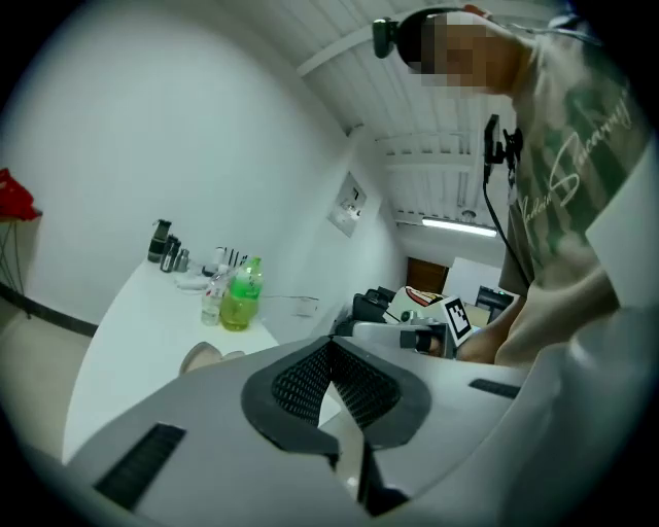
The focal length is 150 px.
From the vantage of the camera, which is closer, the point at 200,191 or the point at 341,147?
the point at 200,191

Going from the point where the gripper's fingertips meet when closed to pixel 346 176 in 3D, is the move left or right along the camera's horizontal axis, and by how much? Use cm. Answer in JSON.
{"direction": "right", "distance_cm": 16.8}

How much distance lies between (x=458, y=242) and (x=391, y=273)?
1827 millimetres

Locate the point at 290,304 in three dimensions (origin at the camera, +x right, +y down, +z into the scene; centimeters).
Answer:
(-37.6, 40.4, 145.2)

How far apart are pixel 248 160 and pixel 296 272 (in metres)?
1.026

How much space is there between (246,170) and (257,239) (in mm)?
557

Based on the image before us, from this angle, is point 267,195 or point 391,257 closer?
point 267,195

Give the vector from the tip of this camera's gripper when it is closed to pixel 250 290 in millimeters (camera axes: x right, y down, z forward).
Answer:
(-296, 50, 417)

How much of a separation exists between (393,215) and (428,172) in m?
1.477

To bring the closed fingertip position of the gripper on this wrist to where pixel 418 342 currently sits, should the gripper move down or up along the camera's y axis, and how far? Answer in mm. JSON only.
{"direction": "down", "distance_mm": 39}

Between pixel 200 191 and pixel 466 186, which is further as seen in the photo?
pixel 466 186

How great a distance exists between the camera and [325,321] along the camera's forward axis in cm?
192.9

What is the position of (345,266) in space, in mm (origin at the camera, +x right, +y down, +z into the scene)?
(193, 43, 1893)

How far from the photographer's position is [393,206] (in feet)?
10.337

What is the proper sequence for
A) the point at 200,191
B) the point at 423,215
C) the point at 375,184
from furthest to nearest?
1. the point at 423,215
2. the point at 375,184
3. the point at 200,191

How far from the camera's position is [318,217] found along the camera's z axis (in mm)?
1457

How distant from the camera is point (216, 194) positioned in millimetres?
907

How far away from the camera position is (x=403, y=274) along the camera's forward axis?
15.884ft

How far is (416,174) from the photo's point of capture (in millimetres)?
2006

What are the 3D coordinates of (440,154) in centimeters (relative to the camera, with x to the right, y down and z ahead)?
(136.9, -133.9, 145.6)

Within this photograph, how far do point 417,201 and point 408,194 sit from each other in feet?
0.817

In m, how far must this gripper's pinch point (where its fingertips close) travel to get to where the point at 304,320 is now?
1.668

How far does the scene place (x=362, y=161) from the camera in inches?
64.00

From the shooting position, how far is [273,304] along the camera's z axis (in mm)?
1305

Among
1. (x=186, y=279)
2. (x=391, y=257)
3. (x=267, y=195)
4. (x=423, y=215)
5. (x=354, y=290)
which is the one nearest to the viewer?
(x=186, y=279)

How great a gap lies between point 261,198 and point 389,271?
3.437 meters

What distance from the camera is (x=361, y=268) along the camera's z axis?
2.664 m
